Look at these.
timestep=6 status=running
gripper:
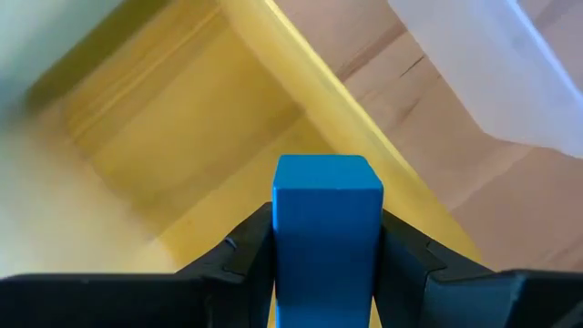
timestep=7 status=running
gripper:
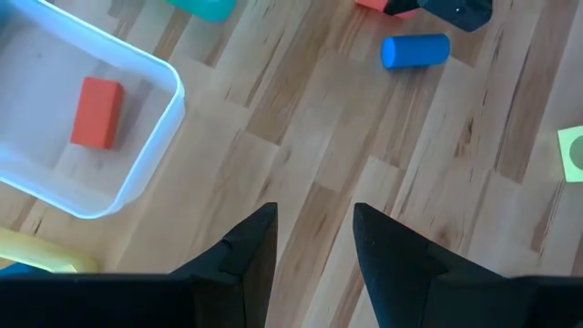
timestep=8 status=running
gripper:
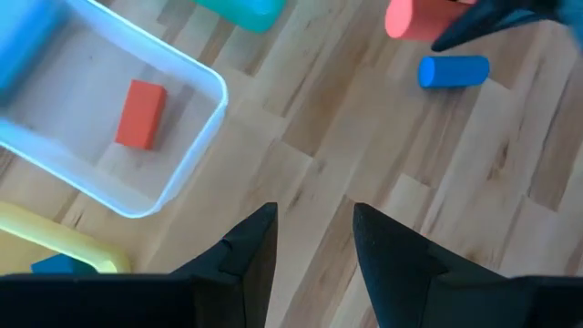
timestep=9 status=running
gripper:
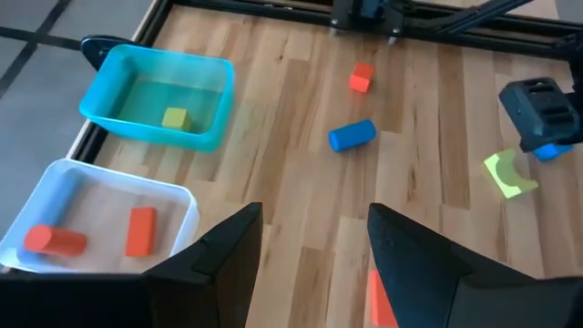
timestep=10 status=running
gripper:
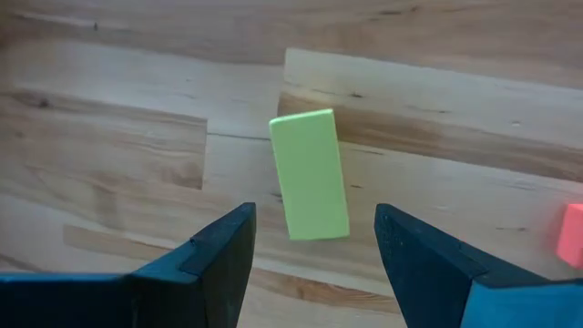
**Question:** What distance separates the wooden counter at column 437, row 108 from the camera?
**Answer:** It's roughly 152 mm from the lens.

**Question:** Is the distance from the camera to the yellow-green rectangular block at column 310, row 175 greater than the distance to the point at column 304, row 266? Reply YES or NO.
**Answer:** NO.

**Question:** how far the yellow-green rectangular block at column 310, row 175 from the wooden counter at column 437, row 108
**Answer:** I'd say 75 mm.

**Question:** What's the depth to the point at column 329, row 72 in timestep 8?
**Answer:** About 305 mm from the camera.

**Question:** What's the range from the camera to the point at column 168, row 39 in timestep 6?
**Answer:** Somewhere near 151 mm.

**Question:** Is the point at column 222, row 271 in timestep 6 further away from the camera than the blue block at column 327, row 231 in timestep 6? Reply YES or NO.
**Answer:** NO.

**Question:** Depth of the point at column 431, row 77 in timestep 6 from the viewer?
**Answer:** It's roughly 148 mm from the lens.

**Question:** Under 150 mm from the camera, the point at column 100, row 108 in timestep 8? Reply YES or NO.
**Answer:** NO.

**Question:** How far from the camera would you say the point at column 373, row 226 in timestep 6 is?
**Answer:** I'd say 80 mm.

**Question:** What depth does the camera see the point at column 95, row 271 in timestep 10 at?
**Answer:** 219 mm from the camera.

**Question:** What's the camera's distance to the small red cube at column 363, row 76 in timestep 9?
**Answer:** 453 mm from the camera.

